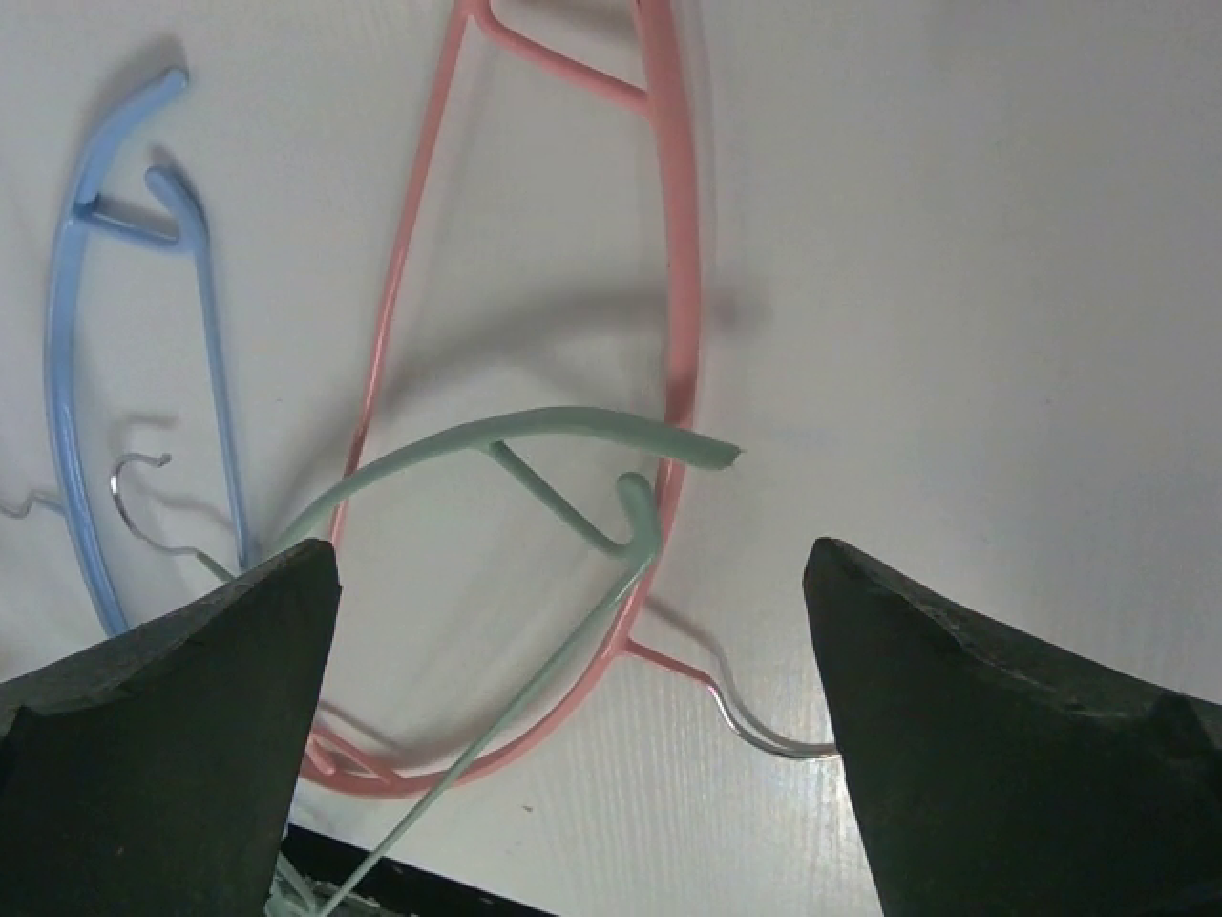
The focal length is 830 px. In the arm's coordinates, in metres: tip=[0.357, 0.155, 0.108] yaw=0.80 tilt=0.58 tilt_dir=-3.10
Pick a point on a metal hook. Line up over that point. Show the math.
Metal hook: at (35, 497)
Where the gripper would land: (719, 369)
Error right in the picture ≈ -0.341 m
Error up in the picture ≈ -0.130 m
Picture right, in the arm's axes = (cos(yaw), sin(yaw)) = (cos(0.80), sin(0.80)) = (0.697, 0.717)
Picture up, in the arm's axes = (-sin(yaw), cos(yaw)) = (-0.717, 0.697)
Move = error right × picture right + error up × picture up = -0.341 × (0.697, 0.717) + (-0.130) × (-0.717, 0.697) = (-0.144, -0.335) m
Target = tip + move = (0.357, 0.155) + (-0.144, -0.335) = (0.213, -0.180) m
Distance to move = √((-0.144)² + (-0.335)²) = 0.365 m
Lined up already (within 0.02 m)? 0.365 ≥ 0.02, so no
